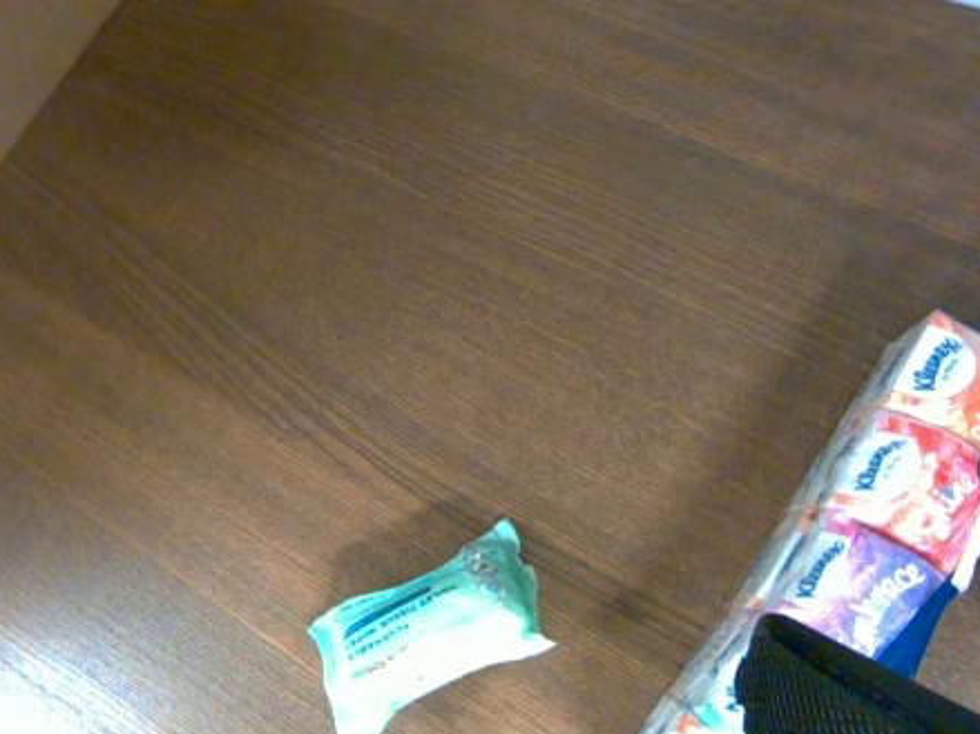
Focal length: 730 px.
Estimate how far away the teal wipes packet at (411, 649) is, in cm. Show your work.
True size ≈ 11.4 cm
Edges: (326, 693), (536, 585)
Size in pixels = √((536 - 326)² + (693 - 585)²) = 236 px
Depth = focal length · true size / size in pixels = 730 · 11.4 / 236 = 35.3 cm
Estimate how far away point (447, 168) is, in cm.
46.0
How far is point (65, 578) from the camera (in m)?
0.428
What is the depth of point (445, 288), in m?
0.436
